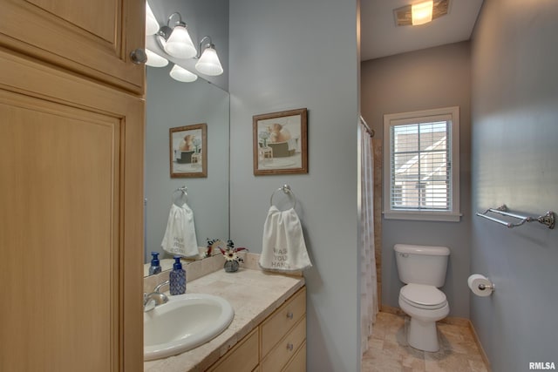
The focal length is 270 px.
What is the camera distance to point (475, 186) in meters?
2.36

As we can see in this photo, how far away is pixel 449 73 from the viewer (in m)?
2.65

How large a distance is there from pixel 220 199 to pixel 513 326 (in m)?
1.89

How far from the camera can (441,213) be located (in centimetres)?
266

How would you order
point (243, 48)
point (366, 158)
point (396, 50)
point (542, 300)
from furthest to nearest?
point (396, 50) → point (366, 158) → point (243, 48) → point (542, 300)

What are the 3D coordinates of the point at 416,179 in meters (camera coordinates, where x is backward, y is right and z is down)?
(-2.80, 1.45, -0.06)

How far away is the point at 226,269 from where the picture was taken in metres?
1.76

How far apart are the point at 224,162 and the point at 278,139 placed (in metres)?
0.43

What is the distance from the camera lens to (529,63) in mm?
1287

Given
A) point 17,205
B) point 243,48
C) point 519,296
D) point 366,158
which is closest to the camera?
point 17,205

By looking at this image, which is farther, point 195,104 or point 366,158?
point 366,158

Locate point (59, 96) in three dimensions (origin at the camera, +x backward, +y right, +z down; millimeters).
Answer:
(-488, -403, -165)

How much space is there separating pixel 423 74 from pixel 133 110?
2.98 meters

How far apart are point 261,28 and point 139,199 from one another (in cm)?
166

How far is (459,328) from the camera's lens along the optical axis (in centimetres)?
258

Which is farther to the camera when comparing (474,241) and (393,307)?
(393,307)

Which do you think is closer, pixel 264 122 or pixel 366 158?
pixel 264 122

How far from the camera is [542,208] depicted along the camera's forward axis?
3.77 ft

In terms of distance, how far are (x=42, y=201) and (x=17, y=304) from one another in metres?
0.17

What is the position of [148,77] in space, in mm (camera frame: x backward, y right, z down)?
(-1353, -664, -550)

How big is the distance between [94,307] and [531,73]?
1.91m

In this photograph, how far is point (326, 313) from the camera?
1.62 metres

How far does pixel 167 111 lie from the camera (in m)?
1.47
